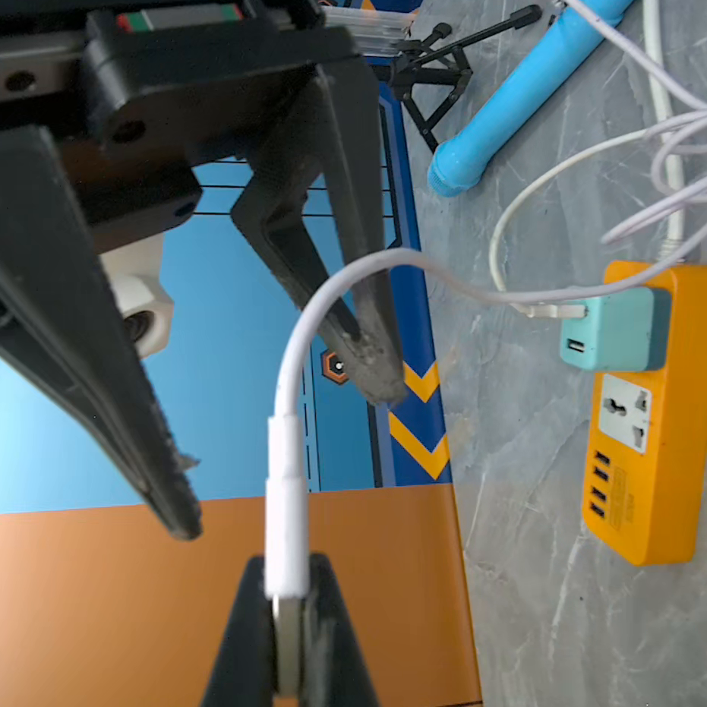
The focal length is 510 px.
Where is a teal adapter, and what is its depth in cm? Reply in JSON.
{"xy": [617, 330], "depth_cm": 25.8}
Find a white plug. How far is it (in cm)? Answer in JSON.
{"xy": [284, 515], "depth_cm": 8.4}
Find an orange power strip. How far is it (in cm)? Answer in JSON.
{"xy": [651, 444], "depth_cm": 27.6}
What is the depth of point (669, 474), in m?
0.275
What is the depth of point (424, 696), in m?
0.527
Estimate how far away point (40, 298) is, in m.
0.084
